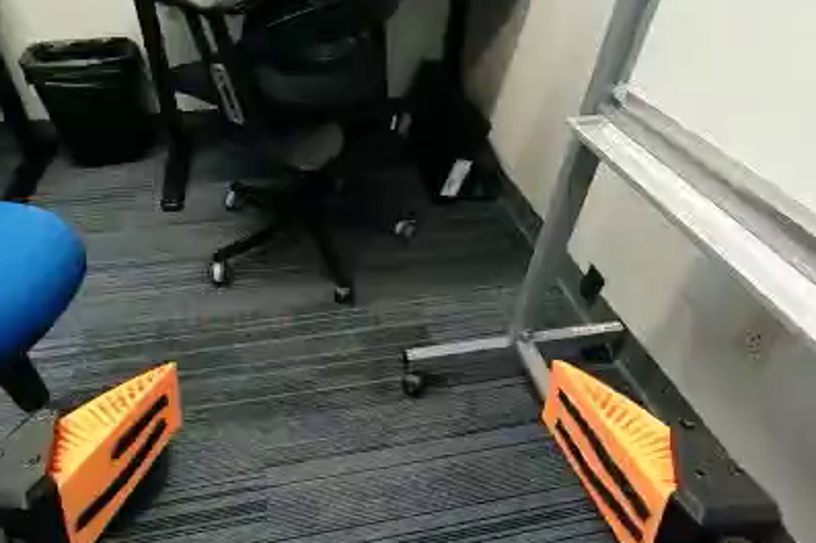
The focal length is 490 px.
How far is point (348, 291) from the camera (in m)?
1.364
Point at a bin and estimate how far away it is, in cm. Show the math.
Pixel: (89, 81)
Edge pixels: (79, 40), (96, 166)
Size in pixels = sqrt((96 - 79)^2 + (166 - 40)^2) = 127 px
True size ≈ 45.8 cm
Distance from the camera = focal length * true size / size in pixels = 490 * 45.8 / 127 = 176.7 cm
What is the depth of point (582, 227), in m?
1.351
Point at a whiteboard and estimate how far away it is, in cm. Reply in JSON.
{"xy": [814, 40], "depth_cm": 46.7}
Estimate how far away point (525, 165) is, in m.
1.620
